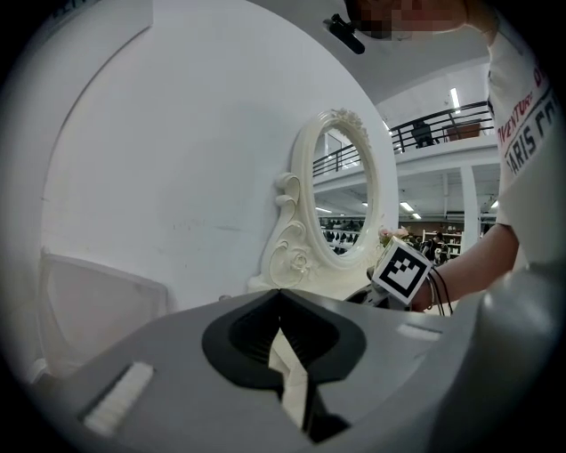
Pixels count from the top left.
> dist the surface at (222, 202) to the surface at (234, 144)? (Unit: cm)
~16.0 cm
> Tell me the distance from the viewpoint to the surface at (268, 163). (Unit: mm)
~362 mm
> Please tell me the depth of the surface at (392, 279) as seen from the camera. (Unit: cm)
~14.4 cm
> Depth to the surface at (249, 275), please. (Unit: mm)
~343 mm
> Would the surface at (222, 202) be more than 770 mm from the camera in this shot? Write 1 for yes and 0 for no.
0
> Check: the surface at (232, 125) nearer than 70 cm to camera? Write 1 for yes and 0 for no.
1
